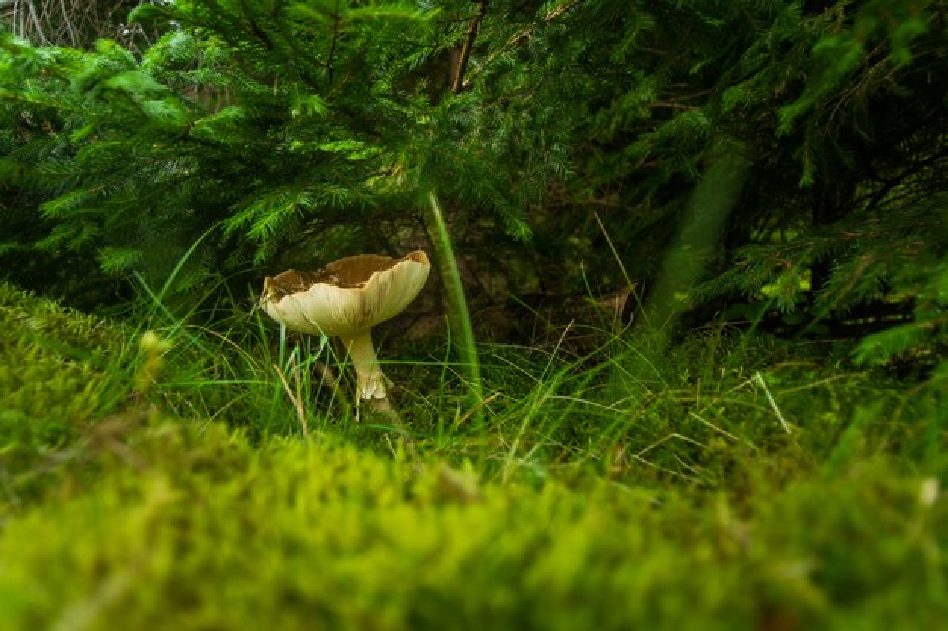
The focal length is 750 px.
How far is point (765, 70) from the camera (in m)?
0.379
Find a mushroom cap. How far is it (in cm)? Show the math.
Location: (346, 292)
Edges: (264, 309), (427, 276)
Apparent size = √((427 − 264)² + (309 − 276)²) = 166 px
Physical size ≈ 9.6 cm
Distance = focal length × physical size / apparent size = 750 × 9.6 / 166 = 43.4 cm
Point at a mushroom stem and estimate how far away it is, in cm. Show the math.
Location: (365, 366)
Edges: (355, 333), (377, 398)
Apparent size = √((377 − 355)² + (398 − 333)²) = 69 px
Physical size ≈ 4.3 cm
Distance = focal length × physical size / apparent size = 750 × 4.3 / 69 = 46.7 cm
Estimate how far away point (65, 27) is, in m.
0.621
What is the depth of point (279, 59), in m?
0.375
